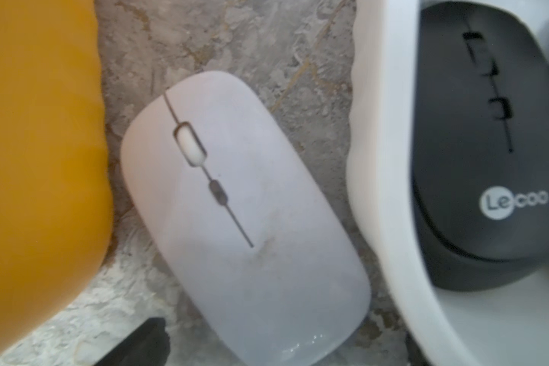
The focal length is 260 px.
Align with the white mouse: left or right?

Hmm, left.

how far in front of the tool tip is the white mouse, along the approach

About 0.021 metres, forward only.

